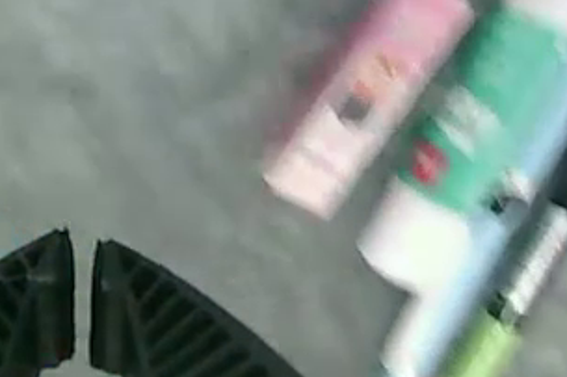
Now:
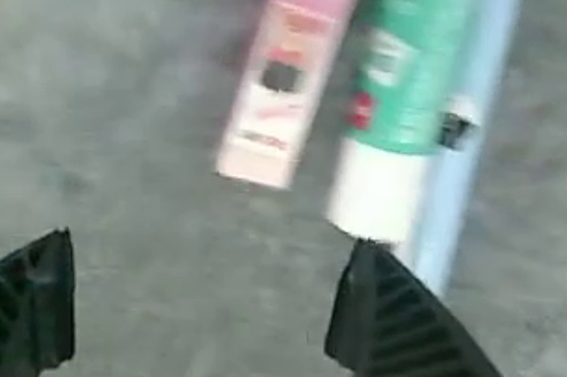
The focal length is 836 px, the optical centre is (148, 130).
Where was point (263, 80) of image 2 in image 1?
[331, 106]
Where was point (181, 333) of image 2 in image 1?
hidden
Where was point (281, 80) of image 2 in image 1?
[350, 111]
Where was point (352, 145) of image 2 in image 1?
[398, 187]
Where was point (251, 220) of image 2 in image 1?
[277, 237]
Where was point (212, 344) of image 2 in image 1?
hidden
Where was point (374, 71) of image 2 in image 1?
[439, 126]
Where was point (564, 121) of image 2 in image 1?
out of view
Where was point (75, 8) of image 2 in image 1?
out of view
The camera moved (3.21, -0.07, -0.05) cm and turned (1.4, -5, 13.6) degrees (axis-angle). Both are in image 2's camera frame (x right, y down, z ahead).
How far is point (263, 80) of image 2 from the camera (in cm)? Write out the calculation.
In image 1: (331, 106)
Lens distortion: small
Corrected for the turn = (331, 106) rotated by (-1.4, 5, -13.6) degrees = (400, 74)
Shift in x = 400 − 263 = 137 px
Pixels from centre = 400 − 148 = 252 px
Depth = (focal length × move right − pixels from centre × move ahead) / shift = (836 × 3.21 − 252 × (-0.05)) / 137 = (2683.56 − (-12.6)) / 137 = 2696.16 / 137 = 19.7 cm
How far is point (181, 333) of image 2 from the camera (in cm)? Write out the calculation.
In image 1: hidden, so can't triangulate
Depth by eye ≈ 22.3 cm
